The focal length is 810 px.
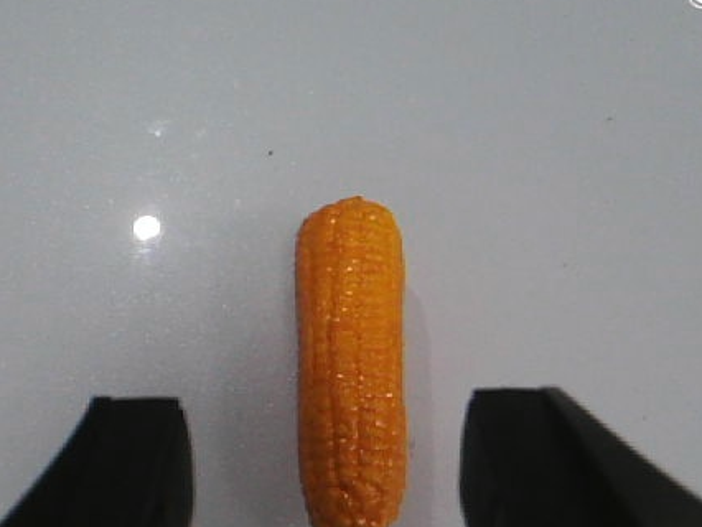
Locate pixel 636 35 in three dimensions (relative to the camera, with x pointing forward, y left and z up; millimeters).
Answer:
(421, -145, 117)

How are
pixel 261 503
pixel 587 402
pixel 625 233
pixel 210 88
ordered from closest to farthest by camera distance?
pixel 261 503, pixel 587 402, pixel 625 233, pixel 210 88

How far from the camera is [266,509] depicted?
1.014 feet

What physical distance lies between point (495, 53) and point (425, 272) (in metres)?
0.132

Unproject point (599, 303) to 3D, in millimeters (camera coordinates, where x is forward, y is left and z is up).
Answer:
(351, -104, -17)

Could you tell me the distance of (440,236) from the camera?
36.4cm

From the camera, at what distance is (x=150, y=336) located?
1.110 ft

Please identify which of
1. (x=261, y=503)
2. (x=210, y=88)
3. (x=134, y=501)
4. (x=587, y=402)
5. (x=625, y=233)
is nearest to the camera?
(x=134, y=501)

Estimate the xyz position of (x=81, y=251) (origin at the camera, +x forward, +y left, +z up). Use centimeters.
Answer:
(35.6, 12.0, 0.5)

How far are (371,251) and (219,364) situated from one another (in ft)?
0.268

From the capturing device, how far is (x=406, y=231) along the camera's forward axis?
0.364 meters

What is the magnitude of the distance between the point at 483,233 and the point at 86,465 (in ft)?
0.946

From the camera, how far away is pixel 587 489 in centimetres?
9.3

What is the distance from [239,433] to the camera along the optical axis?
0.321 m

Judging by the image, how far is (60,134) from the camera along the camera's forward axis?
0.385 metres

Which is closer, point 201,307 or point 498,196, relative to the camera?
point 201,307

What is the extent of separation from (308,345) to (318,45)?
0.606 feet

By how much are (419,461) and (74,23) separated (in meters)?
0.284

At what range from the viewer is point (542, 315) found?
1.141 ft

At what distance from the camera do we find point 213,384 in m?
0.330

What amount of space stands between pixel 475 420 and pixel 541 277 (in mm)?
257

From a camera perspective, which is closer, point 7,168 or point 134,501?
point 134,501

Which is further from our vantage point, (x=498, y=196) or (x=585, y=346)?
(x=498, y=196)
